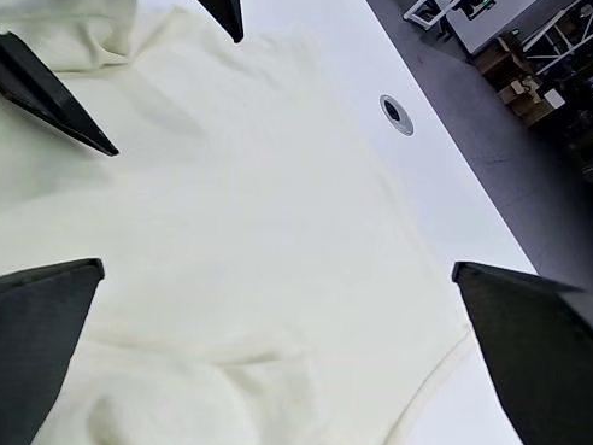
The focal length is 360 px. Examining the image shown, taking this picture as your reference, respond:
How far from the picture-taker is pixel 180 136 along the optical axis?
218mm

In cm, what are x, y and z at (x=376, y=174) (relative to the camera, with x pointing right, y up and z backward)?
(7.2, 4.3, -33.8)

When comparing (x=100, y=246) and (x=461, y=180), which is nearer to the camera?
(x=100, y=246)

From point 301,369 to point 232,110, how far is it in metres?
0.181

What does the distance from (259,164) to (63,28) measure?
130mm

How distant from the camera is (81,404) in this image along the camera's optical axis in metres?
0.113

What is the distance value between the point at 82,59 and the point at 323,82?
0.735 ft

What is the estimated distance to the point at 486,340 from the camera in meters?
0.087

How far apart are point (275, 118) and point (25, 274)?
24.0 cm

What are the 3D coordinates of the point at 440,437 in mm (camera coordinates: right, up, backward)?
(86, -129, -215)

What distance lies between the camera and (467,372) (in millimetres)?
264

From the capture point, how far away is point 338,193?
290mm

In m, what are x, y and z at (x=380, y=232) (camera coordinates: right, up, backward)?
(0.067, -0.008, -0.297)

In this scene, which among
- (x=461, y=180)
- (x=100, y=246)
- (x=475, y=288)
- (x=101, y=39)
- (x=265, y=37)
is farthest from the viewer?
(x=461, y=180)

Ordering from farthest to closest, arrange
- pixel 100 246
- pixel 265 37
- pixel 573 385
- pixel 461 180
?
pixel 461 180 → pixel 265 37 → pixel 100 246 → pixel 573 385

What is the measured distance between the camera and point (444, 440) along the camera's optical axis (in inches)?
8.48

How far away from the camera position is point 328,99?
353 millimetres

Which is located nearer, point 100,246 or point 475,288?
point 475,288

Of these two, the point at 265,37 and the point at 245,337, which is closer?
the point at 245,337

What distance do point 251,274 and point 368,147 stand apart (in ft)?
0.674

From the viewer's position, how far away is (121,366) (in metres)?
0.129

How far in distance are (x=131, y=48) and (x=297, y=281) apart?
0.171 meters

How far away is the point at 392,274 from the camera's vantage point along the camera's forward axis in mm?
278
